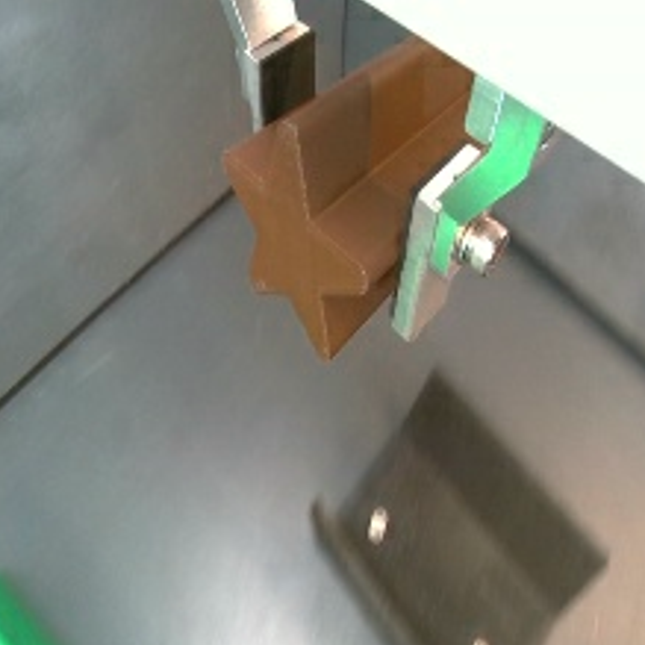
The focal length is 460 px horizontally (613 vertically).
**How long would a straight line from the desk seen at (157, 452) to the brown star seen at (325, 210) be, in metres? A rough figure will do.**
About 0.24 m apart.

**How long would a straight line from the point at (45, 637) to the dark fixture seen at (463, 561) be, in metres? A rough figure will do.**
About 0.25 m apart.

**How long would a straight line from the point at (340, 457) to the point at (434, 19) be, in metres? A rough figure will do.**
About 0.25 m apart.

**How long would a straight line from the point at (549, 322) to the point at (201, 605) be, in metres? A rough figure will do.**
About 0.28 m apart.

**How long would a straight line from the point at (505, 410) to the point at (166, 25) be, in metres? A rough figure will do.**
About 0.32 m apart.

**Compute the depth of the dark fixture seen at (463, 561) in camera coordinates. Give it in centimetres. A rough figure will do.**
The depth is 27 cm.

